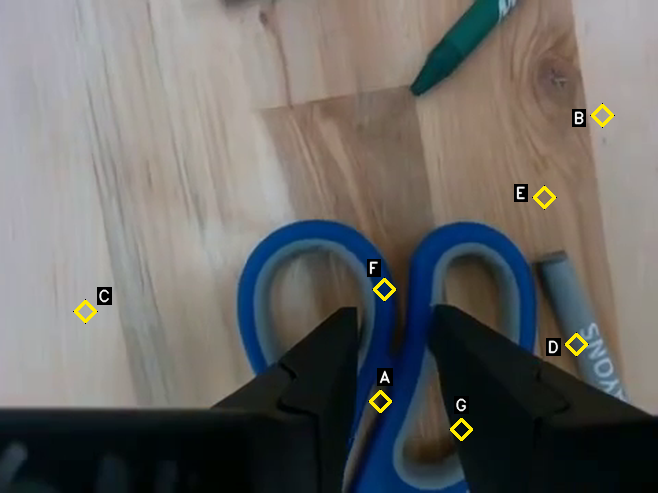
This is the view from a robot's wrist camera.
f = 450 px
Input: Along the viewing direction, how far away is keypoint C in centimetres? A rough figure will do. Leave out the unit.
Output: 12
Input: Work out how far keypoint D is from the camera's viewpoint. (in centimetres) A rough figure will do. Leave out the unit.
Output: 11
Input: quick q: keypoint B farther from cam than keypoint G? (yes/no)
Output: yes
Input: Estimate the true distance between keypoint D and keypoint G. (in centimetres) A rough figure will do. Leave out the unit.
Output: 4
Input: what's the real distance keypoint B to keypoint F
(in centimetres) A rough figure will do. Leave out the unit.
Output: 7
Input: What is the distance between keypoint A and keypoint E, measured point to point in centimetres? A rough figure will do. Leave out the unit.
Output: 7
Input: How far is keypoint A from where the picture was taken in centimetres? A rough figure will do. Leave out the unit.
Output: 11
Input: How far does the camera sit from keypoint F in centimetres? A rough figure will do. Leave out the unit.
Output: 11
